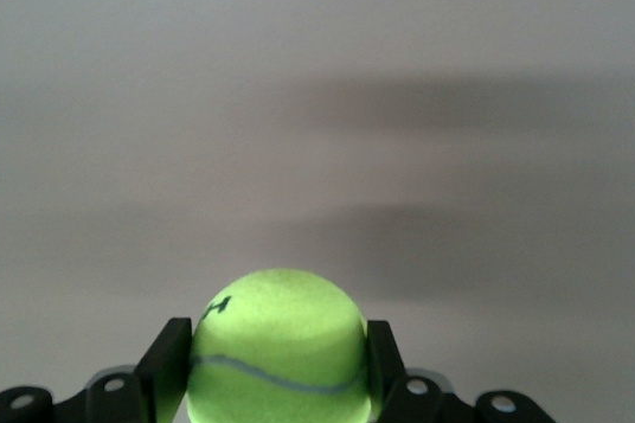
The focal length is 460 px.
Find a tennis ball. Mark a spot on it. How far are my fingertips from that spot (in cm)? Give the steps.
Where the fingertips would meet: pixel (281, 341), depth ≈ 16.4 cm
Tennis ball: pixel (278, 369), depth ≈ 12.9 cm
Ahead = object depth − fingertip depth = 12.9 − 16.4 = -3.5 cm
Right of the fingertips ≈ 0.1 cm
Down from the fingertips ≈ -0.5 cm
Total distance = √(ahead² + right² + down²) = √((-3.5)² + 0.1² + (-0.5)²) = 3.5 cm
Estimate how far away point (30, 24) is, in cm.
24.5
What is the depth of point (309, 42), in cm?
24.2
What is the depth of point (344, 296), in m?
0.156
